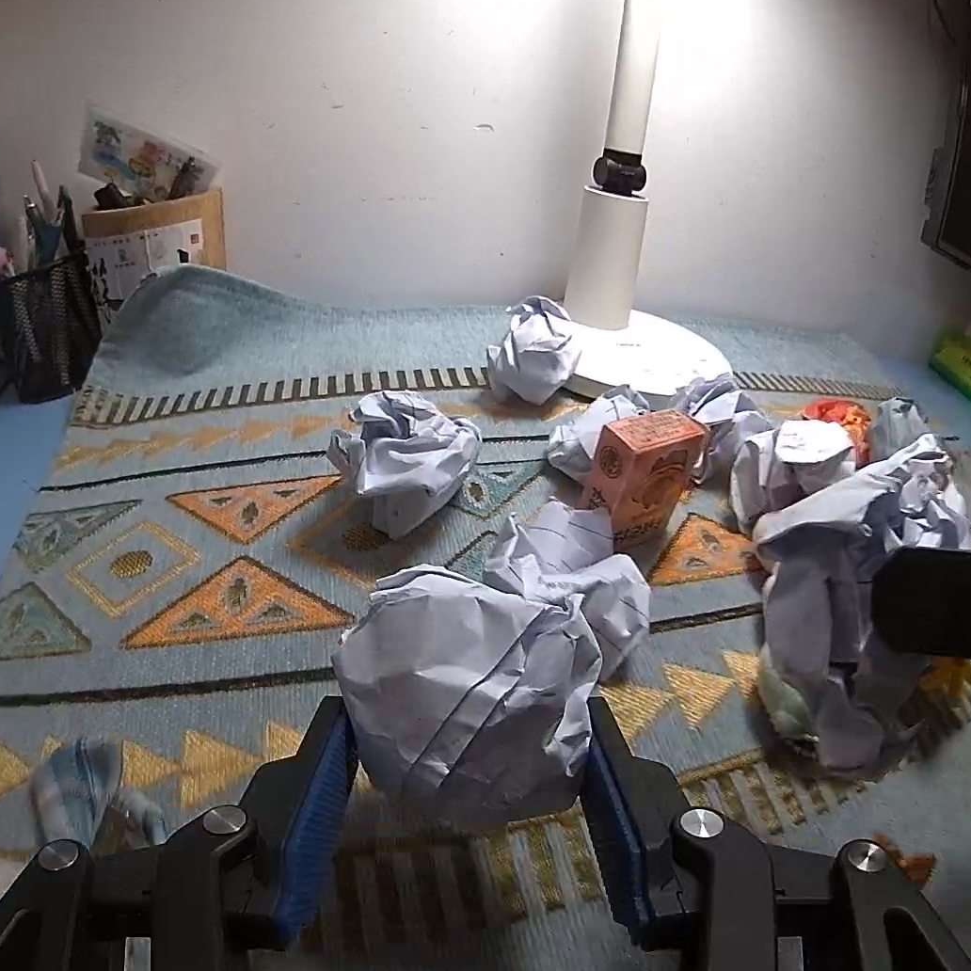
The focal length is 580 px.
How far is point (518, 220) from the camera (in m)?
0.382
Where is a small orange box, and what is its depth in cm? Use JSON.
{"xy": [641, 471], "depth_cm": 19.6}
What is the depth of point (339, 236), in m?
0.362
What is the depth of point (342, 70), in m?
0.279
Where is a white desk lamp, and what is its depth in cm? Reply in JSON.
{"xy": [645, 352], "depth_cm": 35.2}
